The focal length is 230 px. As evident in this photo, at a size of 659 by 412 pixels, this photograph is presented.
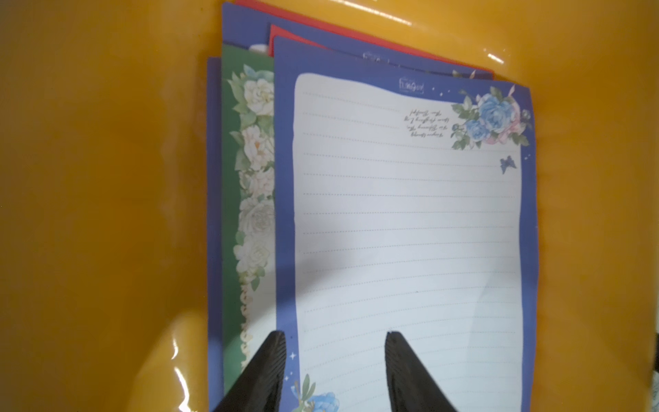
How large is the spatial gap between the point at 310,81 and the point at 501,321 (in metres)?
0.19

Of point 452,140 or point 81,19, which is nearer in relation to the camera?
point 81,19

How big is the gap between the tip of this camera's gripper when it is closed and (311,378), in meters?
0.05

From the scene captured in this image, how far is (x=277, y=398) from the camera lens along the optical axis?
86 millimetres

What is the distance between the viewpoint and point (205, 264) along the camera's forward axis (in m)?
0.11

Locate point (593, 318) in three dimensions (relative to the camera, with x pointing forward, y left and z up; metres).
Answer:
(0.135, -0.153, -0.059)

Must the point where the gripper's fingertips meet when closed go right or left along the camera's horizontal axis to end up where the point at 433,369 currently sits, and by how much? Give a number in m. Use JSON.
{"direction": "right", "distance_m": 0.064}

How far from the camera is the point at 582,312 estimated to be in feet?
0.46

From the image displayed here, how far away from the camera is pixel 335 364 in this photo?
12.9 centimetres

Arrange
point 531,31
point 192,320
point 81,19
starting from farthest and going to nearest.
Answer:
point 531,31
point 192,320
point 81,19

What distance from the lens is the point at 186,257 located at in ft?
0.34

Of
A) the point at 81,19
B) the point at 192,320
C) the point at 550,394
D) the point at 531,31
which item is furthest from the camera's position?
the point at 550,394

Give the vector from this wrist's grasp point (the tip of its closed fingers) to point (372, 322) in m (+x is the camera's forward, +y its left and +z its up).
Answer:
(0.039, -0.023, -0.011)

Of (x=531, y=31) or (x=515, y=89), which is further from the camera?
(x=515, y=89)

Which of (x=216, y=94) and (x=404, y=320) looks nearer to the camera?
(x=216, y=94)

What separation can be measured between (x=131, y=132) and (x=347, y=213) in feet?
0.33

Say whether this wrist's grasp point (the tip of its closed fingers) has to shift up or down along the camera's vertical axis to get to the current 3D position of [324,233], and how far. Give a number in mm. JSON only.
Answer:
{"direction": "up", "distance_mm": 39}

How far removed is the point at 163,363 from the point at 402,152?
154mm

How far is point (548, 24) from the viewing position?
0.419ft

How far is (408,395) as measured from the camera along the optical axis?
62 millimetres

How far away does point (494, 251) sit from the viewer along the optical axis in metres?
0.15

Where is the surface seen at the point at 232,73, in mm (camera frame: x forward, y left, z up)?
(103, 45, 57)

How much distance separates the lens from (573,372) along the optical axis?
0.14 meters

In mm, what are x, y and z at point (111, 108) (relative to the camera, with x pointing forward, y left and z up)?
(88, 84, 36)

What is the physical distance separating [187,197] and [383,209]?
9.8cm

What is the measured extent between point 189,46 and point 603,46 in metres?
0.21

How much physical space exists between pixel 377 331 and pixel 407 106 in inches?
4.87
